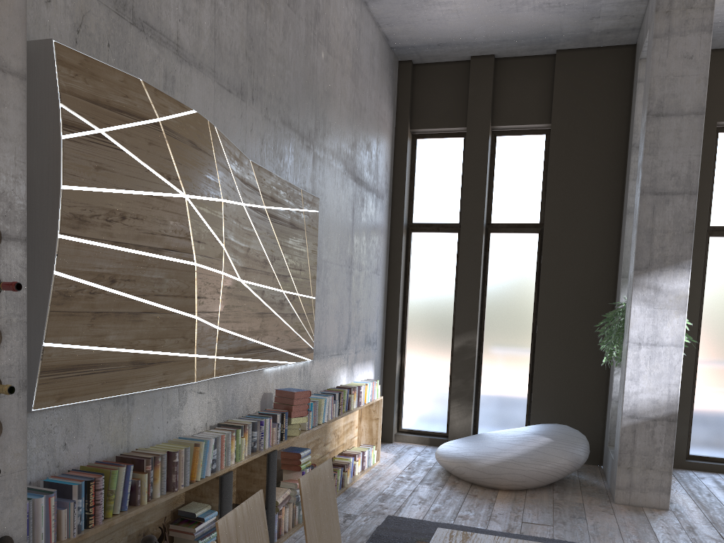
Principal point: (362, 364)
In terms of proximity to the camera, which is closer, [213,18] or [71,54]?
[71,54]

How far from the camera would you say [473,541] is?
2576mm

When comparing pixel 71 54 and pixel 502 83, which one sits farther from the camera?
pixel 502 83

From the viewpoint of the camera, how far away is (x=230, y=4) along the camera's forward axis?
4.10 metres

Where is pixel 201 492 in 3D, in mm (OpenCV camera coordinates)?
(-1010, 804, 3909)

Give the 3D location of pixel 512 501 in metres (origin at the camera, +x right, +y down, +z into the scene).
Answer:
(1.49, 1.35, 6.13)

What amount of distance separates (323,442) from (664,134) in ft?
14.6

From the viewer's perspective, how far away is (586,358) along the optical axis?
307 inches

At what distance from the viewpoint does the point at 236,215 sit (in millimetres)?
4009

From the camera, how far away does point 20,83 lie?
7.15ft

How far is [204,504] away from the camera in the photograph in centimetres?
389

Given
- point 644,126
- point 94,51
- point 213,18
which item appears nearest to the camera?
point 94,51

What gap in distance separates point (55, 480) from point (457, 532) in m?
1.76

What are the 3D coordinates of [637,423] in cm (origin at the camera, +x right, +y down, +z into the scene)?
(271, 58, 611)

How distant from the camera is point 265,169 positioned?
4632 millimetres

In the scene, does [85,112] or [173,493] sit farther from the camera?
[173,493]

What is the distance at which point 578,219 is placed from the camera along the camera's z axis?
7704mm

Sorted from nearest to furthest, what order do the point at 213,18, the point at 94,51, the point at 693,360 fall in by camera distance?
the point at 94,51
the point at 213,18
the point at 693,360

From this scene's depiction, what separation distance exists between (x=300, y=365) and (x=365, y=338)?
80.4 inches

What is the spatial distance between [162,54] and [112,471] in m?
2.29

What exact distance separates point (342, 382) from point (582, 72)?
481cm

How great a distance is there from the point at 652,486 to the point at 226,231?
481cm

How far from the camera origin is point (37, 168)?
2.55 metres
